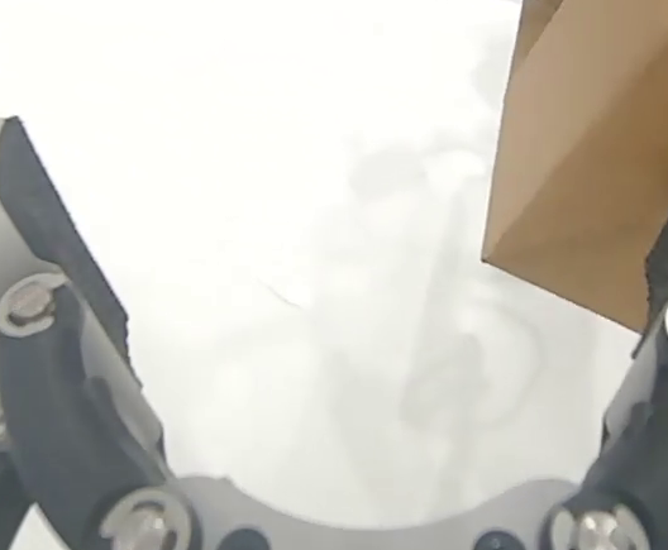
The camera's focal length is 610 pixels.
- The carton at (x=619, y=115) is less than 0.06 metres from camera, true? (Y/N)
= N
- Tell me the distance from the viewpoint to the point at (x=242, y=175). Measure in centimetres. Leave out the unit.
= 37.8
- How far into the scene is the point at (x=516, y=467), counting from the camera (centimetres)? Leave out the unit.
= 31.0
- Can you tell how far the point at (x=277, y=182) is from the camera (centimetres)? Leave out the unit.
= 37.9
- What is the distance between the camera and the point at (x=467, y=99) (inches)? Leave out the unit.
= 17.5
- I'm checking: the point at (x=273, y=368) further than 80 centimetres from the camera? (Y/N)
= N
